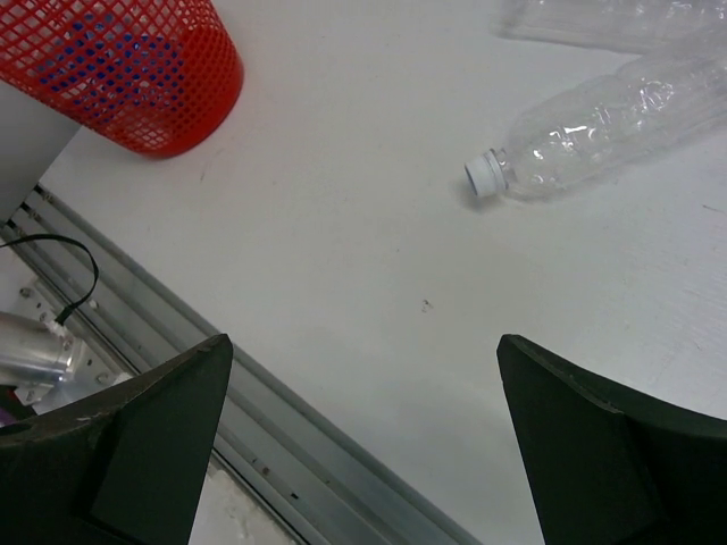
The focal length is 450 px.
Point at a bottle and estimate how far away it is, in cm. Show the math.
Position in the image: (667, 95)
Edges: (588, 82), (624, 163)
Size in the image = sqrt((624 - 588)**2 + (163 - 82)**2) = 89 px
Real size ~ 6.7 cm
Depth = focal length * real size / size in the image = 450 * 6.7 / 89 = 33.9 cm
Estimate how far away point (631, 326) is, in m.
0.295
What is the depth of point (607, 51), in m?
0.376
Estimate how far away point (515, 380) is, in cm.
13.2
